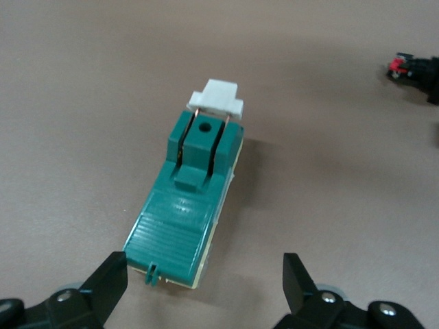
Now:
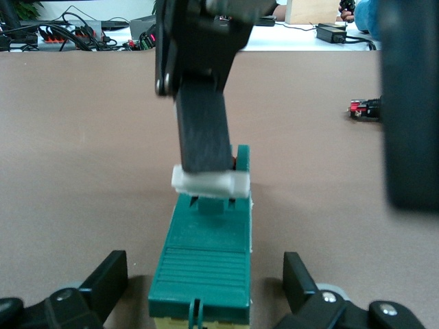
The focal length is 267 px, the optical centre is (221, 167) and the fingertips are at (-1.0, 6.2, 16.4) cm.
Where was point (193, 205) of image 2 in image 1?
[173, 176]
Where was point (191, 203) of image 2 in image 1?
[172, 173]
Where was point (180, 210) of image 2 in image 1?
[160, 181]
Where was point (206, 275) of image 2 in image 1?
[165, 247]
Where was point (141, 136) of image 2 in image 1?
[154, 68]
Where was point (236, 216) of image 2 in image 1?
[207, 195]
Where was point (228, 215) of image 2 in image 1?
[198, 193]
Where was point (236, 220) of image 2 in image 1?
[205, 199]
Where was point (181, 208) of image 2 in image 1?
[162, 178]
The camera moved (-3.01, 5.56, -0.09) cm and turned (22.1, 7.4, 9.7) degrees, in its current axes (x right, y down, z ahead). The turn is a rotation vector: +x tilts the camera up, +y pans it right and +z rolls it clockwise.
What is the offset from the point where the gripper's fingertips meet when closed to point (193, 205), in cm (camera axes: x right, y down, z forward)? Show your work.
Same point in image 1: (173, 176)
Lens distortion: small
With the camera's turn undone = (173, 176) rotated by (-22.1, -7.4, -9.7) degrees = (141, 301)
Shift in y = 301 - 205 = 96 px
Pixels from centre = 301 - 167 = 134 px
Depth = (focal length × move down - pixels from centre × move ahead) / shift = (267 × 5.56 - 134 × (-0.09)) / 96 = (1484.52 - (-12.06)) / 96 = 1496.58 / 96 = 15.6 cm
Right of the camera = (x - centre x) × depth / focal length = (193 - 221) × 15.6 / 267 = -1.6 cm
Down from the camera = (y - centre y) × depth / focal length = (205 - 167) × 15.6 / 267 = 2.2 cm
Offset = (right, down, depth) - fingertips = (-1.6, 2.2, 15.6) - (-1.0, 6.2, 16.4) = (-0.6, -4.0, -0.8) cm
Is that point where the fingertips would close? no
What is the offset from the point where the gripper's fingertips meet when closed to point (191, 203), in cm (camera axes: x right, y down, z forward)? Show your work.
Same point in image 1: (172, 173)
Lens distortion: small
With the camera's turn undone = (172, 173) rotated by (-22.1, -7.4, -9.7) degrees = (140, 297)
Shift in y = 297 - 203 = 94 px
Pixels from centre = 297 - 167 = 130 px
Depth = (focal length × move down - pixels from centre × move ahead) / shift = (267 × 5.56 - 130 × (-0.09)) / 94 = (1484.52 - (-11.7)) / 94 = 1496.22 / 94 = 15.9 cm
Right of the camera = (x - centre x) × depth / focal length = (191 - 221) × 15.9 / 267 = -1.8 cm
Down from the camera = (y - centre y) × depth / focal length = (203 - 167) × 15.9 / 267 = 2.1 cm
Offset = (right, down, depth) - fingertips = (-1.8, 2.1, 15.9) - (-1.0, 6.2, 16.4) = (-0.8, -4.1, -0.5) cm
Is that point where the fingertips would close? no
